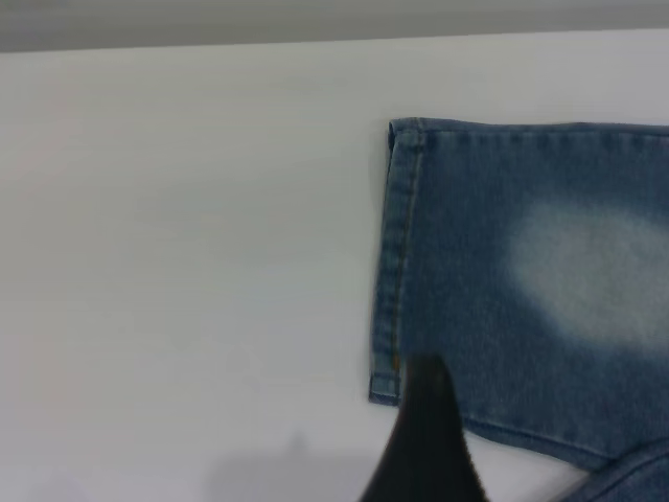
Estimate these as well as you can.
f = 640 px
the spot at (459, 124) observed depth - 44.1 cm
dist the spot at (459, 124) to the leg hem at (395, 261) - 11.0 cm
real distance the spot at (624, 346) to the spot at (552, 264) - 6.5 cm
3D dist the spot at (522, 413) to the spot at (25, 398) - 28.6 cm
